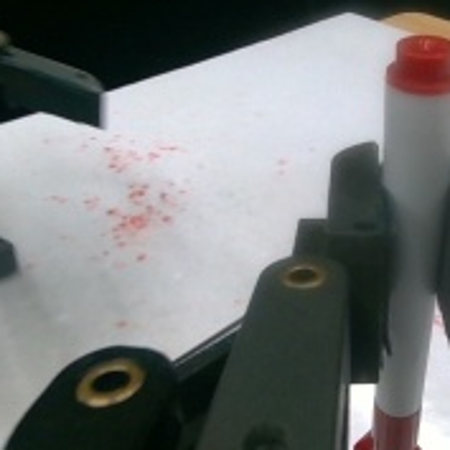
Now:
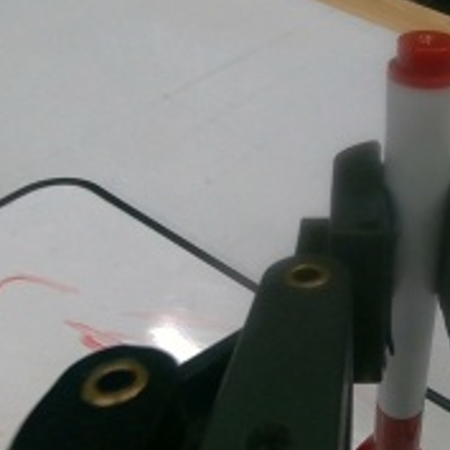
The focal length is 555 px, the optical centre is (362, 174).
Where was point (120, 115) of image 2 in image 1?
hidden
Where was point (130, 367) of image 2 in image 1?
on the gripper
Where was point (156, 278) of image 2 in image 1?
out of view
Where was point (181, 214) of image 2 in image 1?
out of view
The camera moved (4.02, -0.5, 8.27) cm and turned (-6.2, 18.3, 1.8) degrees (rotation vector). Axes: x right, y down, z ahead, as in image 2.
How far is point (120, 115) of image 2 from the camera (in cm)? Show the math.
Same point in image 1: hidden, so can't triangulate
Depth by eye ~ 25.3 cm
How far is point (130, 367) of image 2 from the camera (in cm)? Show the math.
Same point in image 1: it moves with the camera, so can't triangulate
Depth by eye ~ 6.0 cm
